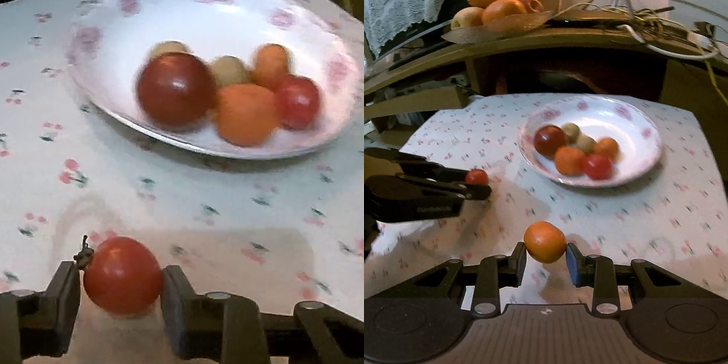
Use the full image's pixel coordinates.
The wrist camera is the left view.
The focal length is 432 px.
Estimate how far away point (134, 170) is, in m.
0.226
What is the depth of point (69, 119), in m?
0.251
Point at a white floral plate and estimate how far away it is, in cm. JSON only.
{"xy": [209, 15], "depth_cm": 30.3}
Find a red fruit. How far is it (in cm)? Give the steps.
Position in the image: (123, 275)
Edge pixels: (91, 257), (157, 298)
Size in the image = sqrt((157 - 91)^2 + (298 - 257)^2) = 78 px
True size ≈ 2.7 cm
Distance from the camera = focal length * true size / size in the image = 432 * 2.7 / 78 = 15.0 cm
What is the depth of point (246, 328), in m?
0.085
